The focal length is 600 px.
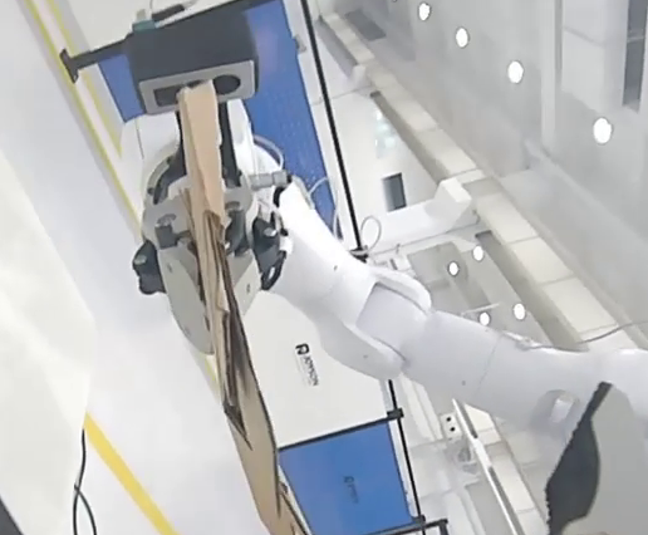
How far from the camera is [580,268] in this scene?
5614 mm

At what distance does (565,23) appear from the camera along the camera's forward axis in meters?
5.098

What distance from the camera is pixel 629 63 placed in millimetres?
4734

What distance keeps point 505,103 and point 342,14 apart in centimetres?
221.7

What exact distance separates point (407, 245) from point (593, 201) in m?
1.860

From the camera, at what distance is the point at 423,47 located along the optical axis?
7.030 metres

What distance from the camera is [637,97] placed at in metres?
4.714

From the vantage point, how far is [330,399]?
4.280m

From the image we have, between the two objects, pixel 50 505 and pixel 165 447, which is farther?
pixel 165 447

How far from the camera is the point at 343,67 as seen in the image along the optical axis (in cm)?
692.4

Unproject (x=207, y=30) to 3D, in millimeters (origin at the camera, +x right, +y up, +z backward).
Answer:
(-60, 121, -325)

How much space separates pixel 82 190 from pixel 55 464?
2325 mm

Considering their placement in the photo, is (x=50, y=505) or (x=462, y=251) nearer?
(x=50, y=505)

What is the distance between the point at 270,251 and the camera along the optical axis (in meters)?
0.349

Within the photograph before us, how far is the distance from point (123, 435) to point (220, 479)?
4.020 ft

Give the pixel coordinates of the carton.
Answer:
[235, 338]

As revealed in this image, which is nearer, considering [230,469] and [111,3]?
[111,3]

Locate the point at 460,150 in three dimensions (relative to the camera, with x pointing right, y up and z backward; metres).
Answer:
(1.467, 1.250, -6.870)
